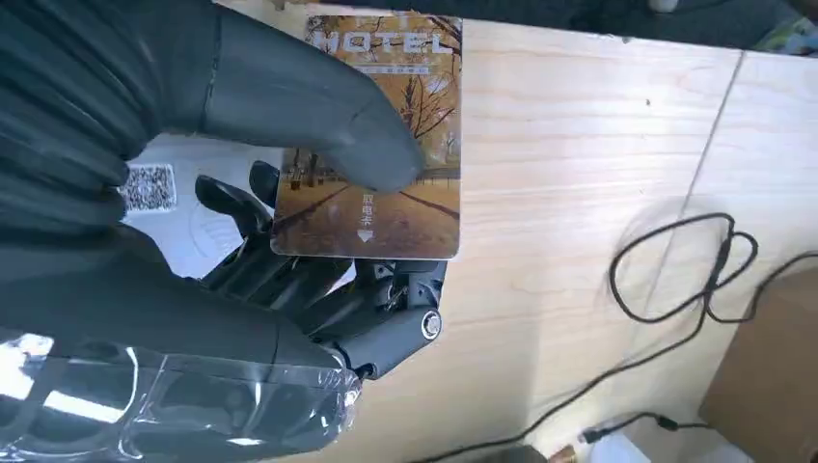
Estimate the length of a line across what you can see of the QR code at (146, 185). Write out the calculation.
Physical span ≈ 2.6 cm
Opposite edges: (146, 165), (148, 210)
Apparent span = √((148 - 146)² + (210 - 165)²) = 45 px
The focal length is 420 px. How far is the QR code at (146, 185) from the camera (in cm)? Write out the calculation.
Distance = focal length · physical span / apparent span = 420 · 2.6 / 45 = 24.3 cm
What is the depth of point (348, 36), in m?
0.129
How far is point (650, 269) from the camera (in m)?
0.397
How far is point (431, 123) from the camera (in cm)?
12.3
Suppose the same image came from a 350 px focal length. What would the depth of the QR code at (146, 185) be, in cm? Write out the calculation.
Distance = focal length · physical span / apparent span = 350 · 2.6 / 45 = 20.2 cm
